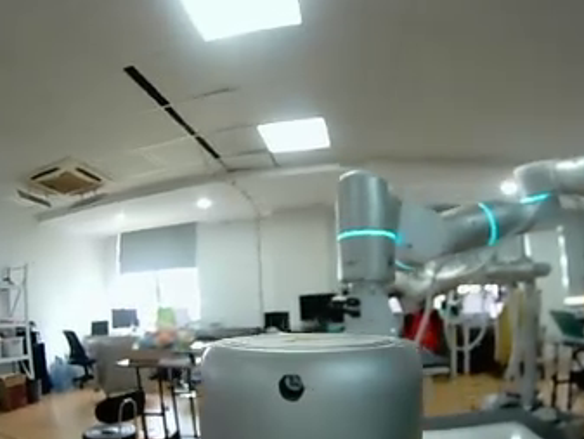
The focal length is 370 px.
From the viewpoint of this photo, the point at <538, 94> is 242 cm away.
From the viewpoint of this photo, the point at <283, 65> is 242 cm away.
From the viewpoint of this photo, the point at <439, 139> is 345 cm away.
